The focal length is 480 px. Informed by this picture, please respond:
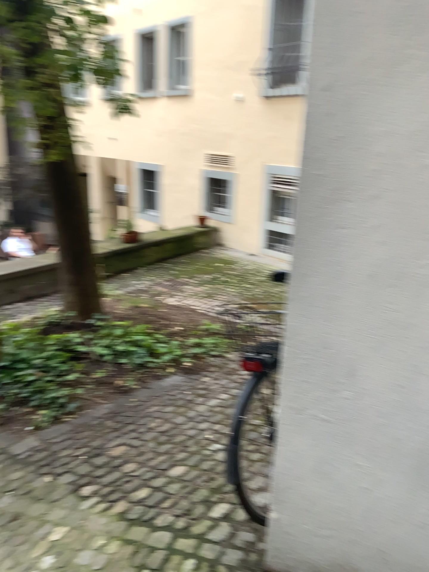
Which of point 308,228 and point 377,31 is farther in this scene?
point 308,228

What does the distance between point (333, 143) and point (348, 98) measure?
0.12 metres

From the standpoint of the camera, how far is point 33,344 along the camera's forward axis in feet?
12.4

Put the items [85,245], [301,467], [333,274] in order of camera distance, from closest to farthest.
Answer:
[333,274] < [301,467] < [85,245]

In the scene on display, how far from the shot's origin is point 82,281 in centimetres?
455

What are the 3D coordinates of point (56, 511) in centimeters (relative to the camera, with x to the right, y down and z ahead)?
(-71, 105, 216)

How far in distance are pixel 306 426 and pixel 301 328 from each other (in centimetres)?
34

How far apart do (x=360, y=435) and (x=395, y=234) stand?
2.06 feet

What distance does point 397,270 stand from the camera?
1295 mm

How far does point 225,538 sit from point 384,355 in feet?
3.72

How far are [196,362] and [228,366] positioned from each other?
0.86 feet

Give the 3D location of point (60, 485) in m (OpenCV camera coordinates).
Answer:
(-0.75, 1.01, 2.35)

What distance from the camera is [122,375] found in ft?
11.9

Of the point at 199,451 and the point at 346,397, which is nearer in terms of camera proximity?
the point at 346,397

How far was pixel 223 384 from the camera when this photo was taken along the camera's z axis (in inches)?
141

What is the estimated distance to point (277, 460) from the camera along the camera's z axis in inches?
67.7

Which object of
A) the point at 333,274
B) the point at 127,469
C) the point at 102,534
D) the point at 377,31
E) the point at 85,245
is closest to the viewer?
the point at 377,31

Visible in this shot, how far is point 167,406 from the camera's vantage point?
3186mm

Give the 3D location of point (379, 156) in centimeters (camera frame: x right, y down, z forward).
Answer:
(43, -32, 125)

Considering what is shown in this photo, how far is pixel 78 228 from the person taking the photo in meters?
4.41

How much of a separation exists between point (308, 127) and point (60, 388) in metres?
2.70

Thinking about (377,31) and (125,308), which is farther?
(125,308)

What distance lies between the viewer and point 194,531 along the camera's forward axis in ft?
6.61
